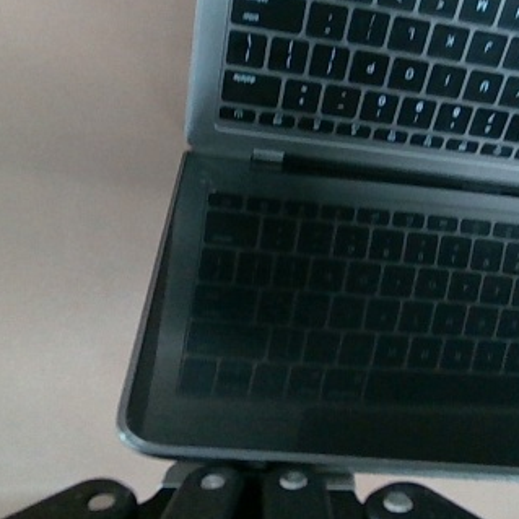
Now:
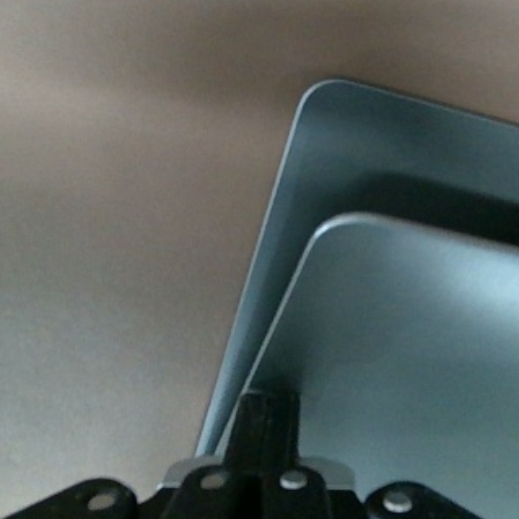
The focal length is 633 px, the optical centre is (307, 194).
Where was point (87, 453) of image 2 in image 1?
[108, 24]
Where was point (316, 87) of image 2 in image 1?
out of view
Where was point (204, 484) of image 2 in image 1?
on the gripper
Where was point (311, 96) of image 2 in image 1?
out of view
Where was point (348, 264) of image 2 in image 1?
out of view
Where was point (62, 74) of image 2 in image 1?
out of view
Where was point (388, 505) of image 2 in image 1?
on the gripper
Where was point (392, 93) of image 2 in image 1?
out of view
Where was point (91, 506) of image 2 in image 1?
on the gripper
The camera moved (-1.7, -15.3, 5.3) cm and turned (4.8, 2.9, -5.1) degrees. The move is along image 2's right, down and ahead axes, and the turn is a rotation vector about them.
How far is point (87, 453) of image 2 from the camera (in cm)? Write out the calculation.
Match in image 1: (108, 24)
Lens distortion: small
Without the rotation = (108, 24) rotated by (-4.8, -2.9, 5.1) degrees = (90, 59)
Disparity in y = 59 - 453 = -394 px
Pixels from centre = 59 - 194 = -135 px
Depth = (focal length * move down - pixels from centre * move ahead) / disparity = (633 * (-15.3) - (-135) * 5.3) / (-394) = (-9684.9 - (-715.5)) / (-394) = -8969.4 / (-394) = 22.8 cm
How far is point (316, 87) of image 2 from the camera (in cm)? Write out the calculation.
Match in image 1: out of view, so can't triangulate
Depth ~ 16.8 cm
